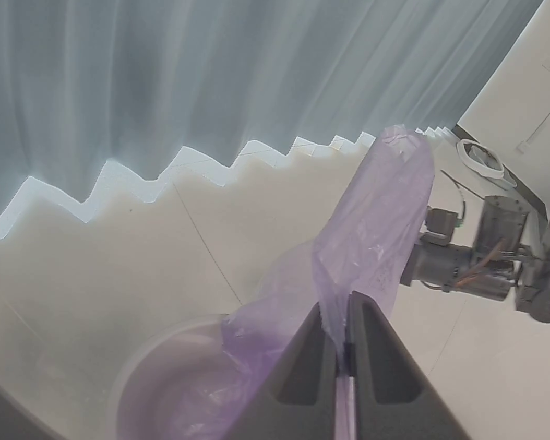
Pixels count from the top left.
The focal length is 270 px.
checking depth order, pixel (159, 283) or pixel (351, 124) nearer the camera?
=> pixel (159, 283)
checking depth order, pixel (168, 234) or pixel (301, 6) nearer the camera?
=> pixel (301, 6)
checking depth order, pixel (385, 105) or pixel (455, 309) nearer the camera?
=> pixel (455, 309)
Depth reading at pixel (501, 183) (cm)?
=> 144.2
What is the distance between pixel (168, 234) and pixel (351, 124), measured point to point (cm)?
=> 75.9
